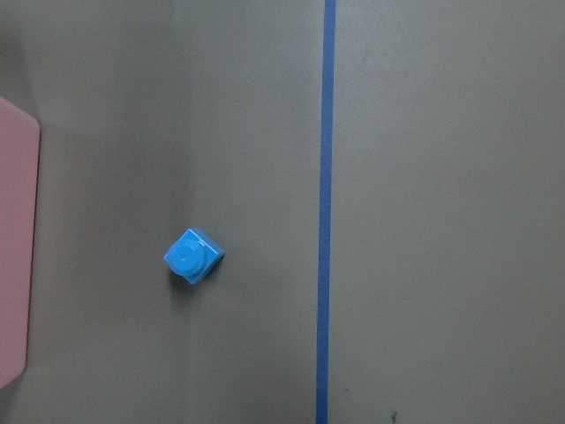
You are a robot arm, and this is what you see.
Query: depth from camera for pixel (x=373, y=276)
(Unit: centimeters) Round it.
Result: Around 35 centimeters.
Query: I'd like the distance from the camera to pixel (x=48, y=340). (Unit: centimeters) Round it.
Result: Around 35 centimeters.
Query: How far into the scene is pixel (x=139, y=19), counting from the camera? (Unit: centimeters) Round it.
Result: Around 37 centimeters.
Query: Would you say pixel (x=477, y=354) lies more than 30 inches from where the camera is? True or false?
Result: False.
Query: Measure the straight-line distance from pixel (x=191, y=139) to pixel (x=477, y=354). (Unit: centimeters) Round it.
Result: Around 31 centimeters.
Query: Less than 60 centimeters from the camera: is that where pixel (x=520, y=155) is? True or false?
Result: True.
